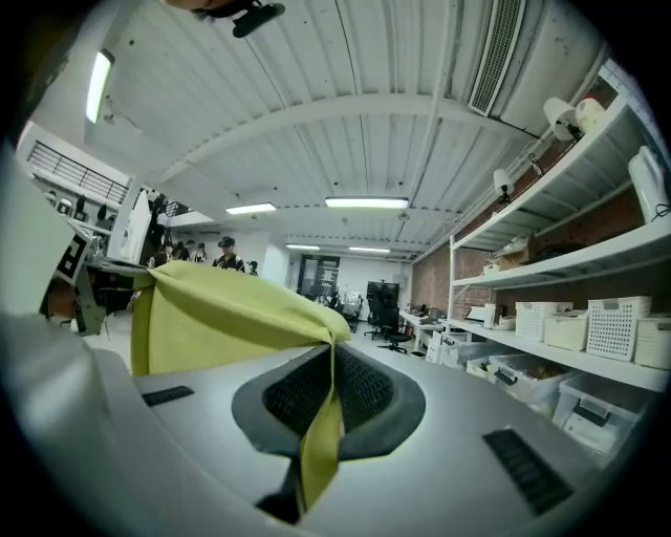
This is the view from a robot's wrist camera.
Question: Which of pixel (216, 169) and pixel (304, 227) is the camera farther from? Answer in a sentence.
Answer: Out of pixel (216, 169) and pixel (304, 227), the one further from the camera is pixel (304, 227).

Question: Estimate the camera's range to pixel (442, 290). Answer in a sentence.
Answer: Pixel (442, 290) appears at a camera distance of 2.97 meters.

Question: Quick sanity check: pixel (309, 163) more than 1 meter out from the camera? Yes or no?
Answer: Yes

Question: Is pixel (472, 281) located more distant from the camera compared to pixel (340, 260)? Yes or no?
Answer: No

